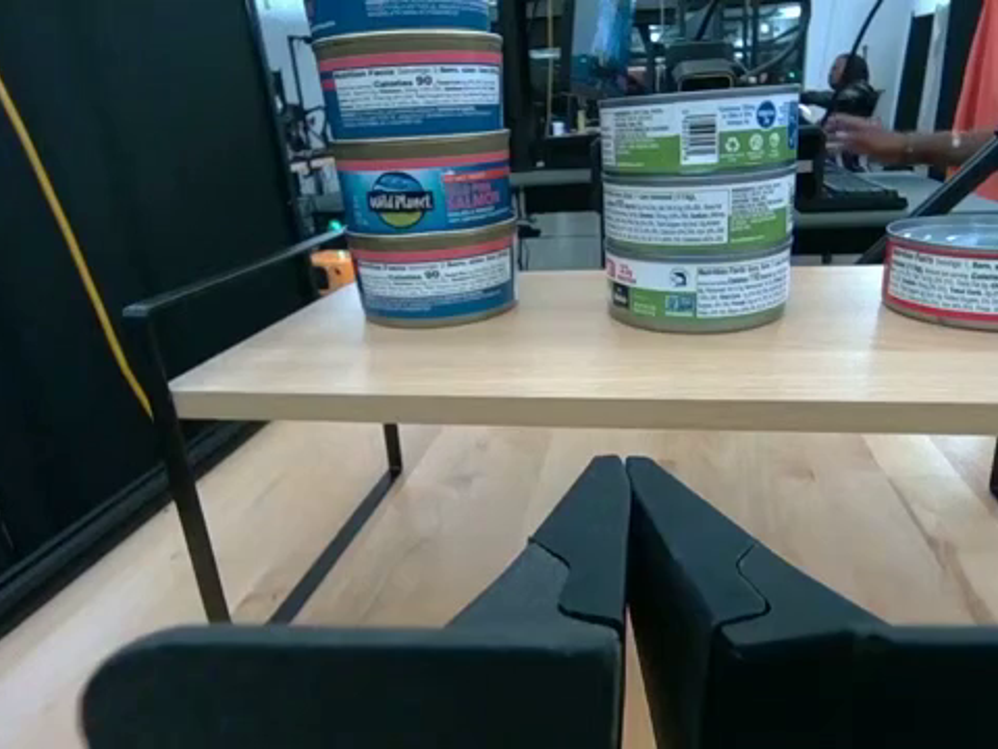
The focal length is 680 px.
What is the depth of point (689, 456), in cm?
49.8
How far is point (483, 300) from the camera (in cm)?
33.7
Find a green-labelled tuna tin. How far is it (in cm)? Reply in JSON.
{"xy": [693, 132], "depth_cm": 26.6}
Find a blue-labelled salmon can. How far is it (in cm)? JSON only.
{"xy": [425, 186], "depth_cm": 30.5}
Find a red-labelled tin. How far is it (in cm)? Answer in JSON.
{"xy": [984, 271], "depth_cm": 27.4}
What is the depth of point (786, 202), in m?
0.296
